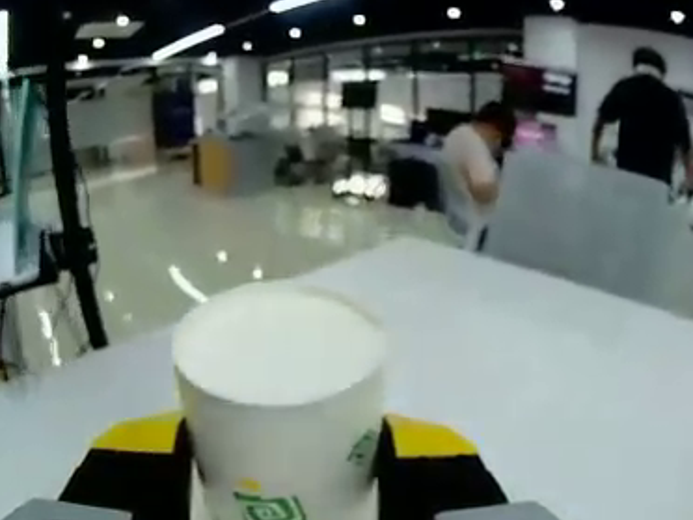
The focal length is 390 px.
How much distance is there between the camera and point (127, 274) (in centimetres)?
276.4

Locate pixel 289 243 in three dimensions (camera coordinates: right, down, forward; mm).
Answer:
(-512, -152, 3553)

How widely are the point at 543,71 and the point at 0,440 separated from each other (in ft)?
10.068

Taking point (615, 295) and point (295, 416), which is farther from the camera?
point (615, 295)

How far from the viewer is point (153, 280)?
2.713m

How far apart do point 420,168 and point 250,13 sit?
310.9 centimetres

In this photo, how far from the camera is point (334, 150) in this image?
18.753 feet

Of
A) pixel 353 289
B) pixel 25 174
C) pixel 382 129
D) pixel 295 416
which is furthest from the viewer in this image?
pixel 382 129

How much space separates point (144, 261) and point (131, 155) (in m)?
3.281

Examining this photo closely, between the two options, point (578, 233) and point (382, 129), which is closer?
point (578, 233)

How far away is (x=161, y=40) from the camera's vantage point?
16.063ft

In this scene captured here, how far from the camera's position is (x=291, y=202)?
4.924m

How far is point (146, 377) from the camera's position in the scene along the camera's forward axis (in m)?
0.457

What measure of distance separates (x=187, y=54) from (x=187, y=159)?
1.700 meters

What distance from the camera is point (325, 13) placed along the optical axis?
5185 mm

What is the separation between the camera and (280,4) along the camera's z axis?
161.85 inches

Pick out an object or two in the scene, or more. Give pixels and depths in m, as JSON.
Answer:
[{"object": "upright paper cup", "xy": [276, 416], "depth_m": 0.074}]

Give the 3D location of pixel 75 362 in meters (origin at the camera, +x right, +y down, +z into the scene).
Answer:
(-0.381, 0.154, 0.456)
